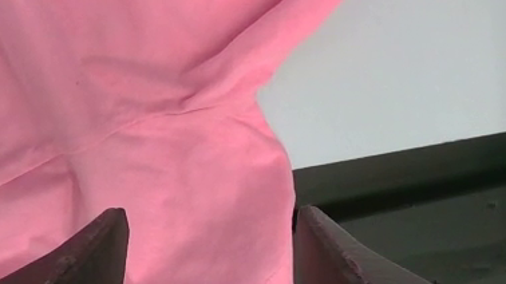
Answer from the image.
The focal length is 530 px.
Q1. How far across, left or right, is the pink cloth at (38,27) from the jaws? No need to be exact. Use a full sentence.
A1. Measured sideways from the fingers, the position of the pink cloth at (38,27) is 8 centimeters to the left.

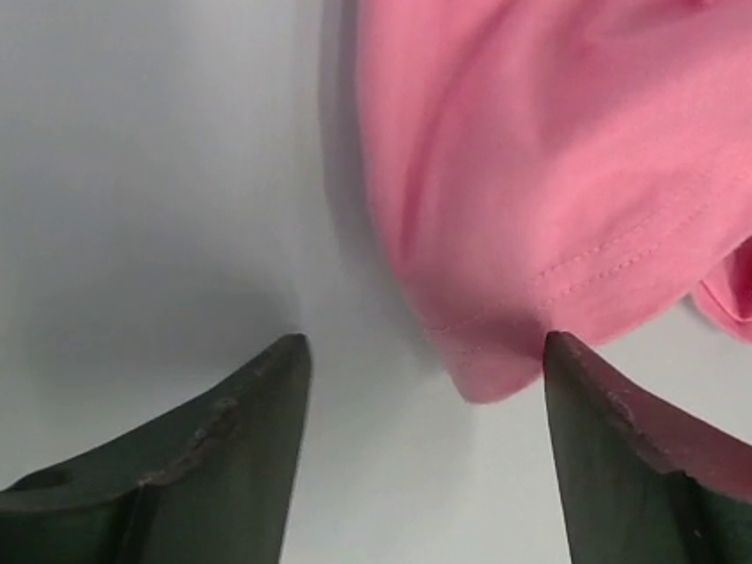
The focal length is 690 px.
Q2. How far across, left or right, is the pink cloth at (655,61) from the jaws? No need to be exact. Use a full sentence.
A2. Measured sideways from the fingers, the position of the pink cloth at (655,61) is 5 centimeters to the right.

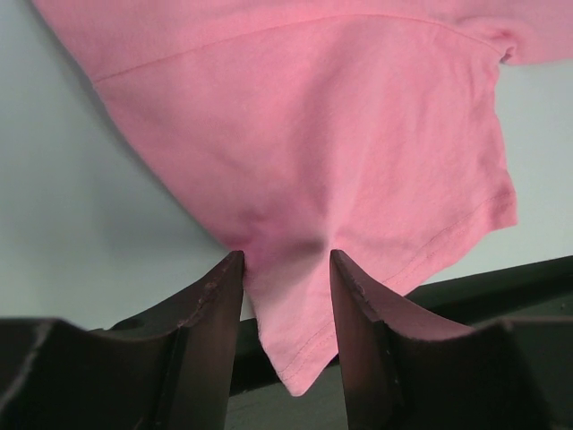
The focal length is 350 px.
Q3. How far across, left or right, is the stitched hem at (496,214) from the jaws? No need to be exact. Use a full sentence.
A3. Measured sideways from the fingers, the position of the stitched hem at (496,214) is 13 centimeters to the right.

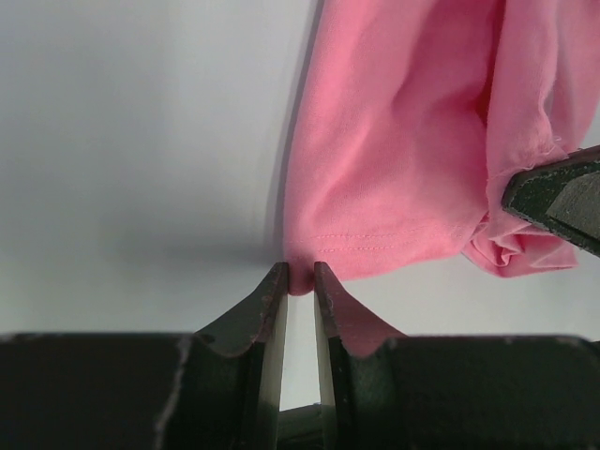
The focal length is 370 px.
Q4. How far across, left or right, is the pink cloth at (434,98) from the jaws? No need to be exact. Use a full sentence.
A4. Measured sideways from the fingers, the position of the pink cloth at (434,98) is 7 centimeters to the right.

